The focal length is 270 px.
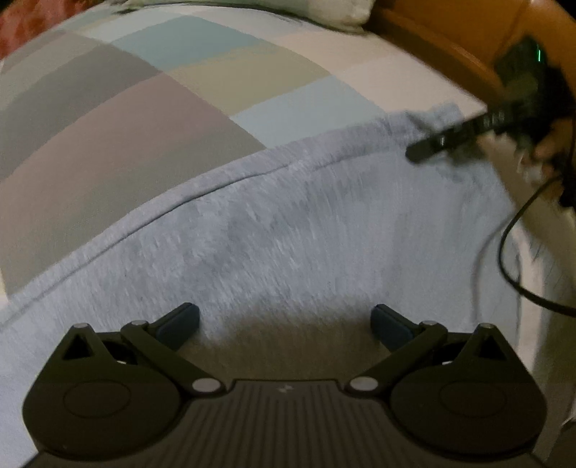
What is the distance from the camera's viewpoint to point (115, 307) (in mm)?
127

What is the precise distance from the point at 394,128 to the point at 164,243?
9.13 inches

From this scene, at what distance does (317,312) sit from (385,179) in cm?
12.4

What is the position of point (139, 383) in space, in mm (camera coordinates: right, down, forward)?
(-39, 38, 56)

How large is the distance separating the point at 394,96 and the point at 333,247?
0.799ft

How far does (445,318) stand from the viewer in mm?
156

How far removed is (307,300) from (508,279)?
0.190m

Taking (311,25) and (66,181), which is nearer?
(66,181)

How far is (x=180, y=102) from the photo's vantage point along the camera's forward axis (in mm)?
212

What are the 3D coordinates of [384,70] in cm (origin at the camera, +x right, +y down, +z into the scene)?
(14.8, -25.4, 32.4)

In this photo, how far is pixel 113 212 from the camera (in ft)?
0.502

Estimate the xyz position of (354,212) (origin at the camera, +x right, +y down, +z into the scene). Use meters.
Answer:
(0.048, -0.019, 0.183)

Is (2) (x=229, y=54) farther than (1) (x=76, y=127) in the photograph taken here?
Yes

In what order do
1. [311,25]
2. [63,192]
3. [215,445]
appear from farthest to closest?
1. [311,25]
2. [63,192]
3. [215,445]

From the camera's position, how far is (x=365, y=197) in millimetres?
192

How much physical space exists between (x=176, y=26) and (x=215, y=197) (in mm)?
394

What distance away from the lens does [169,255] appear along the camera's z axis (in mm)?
147

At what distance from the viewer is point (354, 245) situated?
0.171m

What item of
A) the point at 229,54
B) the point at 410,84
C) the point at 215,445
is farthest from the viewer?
the point at 410,84

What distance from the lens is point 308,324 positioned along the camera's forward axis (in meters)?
0.143

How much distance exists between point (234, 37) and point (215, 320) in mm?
379

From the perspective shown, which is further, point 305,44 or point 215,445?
point 305,44

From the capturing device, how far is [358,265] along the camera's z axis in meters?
0.165
